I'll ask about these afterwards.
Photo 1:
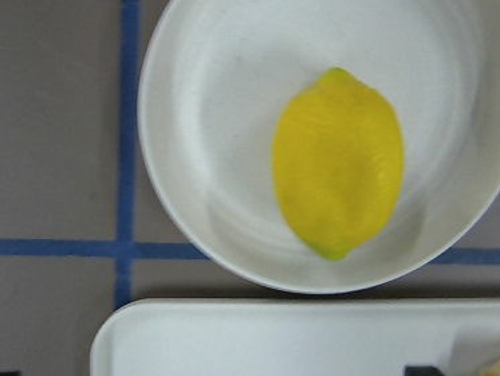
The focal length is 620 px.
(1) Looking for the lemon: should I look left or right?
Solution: right
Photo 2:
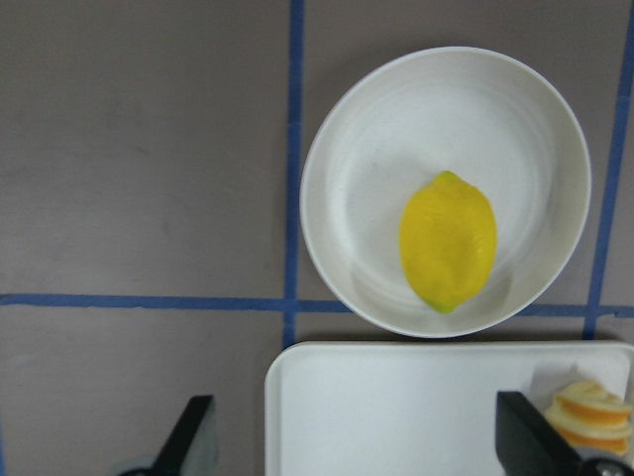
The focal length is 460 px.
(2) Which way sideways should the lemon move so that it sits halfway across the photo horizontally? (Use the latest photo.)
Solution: left
